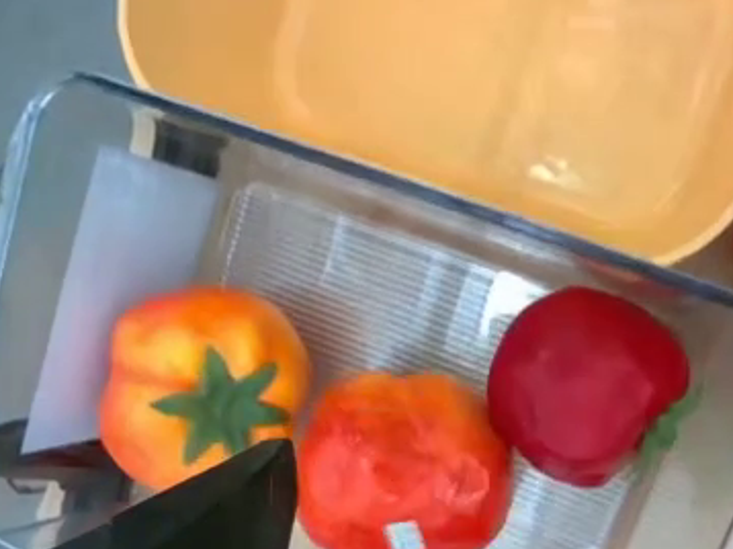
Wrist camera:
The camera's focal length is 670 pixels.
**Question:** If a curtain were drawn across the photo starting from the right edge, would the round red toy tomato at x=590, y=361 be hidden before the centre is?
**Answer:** yes

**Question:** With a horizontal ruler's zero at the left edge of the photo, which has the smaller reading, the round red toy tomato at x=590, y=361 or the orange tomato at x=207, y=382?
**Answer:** the orange tomato

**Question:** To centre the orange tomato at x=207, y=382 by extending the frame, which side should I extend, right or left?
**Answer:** left

